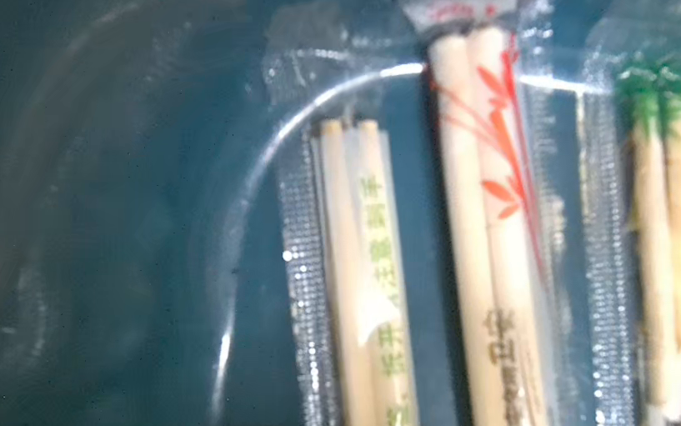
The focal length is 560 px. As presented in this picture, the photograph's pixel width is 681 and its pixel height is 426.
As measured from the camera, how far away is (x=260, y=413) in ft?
0.269

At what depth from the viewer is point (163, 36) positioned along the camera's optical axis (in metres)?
0.080

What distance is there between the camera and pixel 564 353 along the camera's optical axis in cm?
8.3

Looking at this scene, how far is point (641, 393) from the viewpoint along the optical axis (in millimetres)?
84

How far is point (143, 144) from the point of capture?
0.271 ft

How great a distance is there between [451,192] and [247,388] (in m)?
0.041

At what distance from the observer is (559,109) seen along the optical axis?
86 millimetres

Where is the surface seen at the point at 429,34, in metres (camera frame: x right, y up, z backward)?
(0.013, 0.023, -0.084)

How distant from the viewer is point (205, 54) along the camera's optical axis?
83 mm

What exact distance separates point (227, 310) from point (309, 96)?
32 mm

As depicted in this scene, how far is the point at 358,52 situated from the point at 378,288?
32 mm

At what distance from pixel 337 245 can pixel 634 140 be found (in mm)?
48

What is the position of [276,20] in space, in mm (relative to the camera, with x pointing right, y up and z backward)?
(-9, 25, -84)

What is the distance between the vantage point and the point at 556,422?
0.265 feet

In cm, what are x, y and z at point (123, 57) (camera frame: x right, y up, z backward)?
(-2.9, 1.9, -8.0)

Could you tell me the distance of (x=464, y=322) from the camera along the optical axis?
0.265 feet
